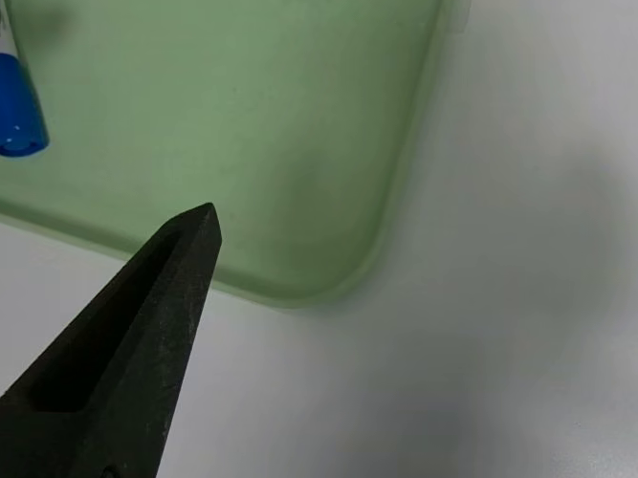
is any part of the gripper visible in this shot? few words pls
Yes, a dark finger.

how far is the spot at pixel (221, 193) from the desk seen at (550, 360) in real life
5.2 inches

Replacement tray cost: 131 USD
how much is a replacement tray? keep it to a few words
131 USD

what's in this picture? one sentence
A dark gripper finger reaches in from the lower left near a green tray on a pale surface, with a blue-ended object partly visible in the tray.

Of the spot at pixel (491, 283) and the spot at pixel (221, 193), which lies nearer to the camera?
the spot at pixel (491, 283)

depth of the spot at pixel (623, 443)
7.2 inches

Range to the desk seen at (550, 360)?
7.6 inches

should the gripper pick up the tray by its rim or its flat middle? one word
Rim

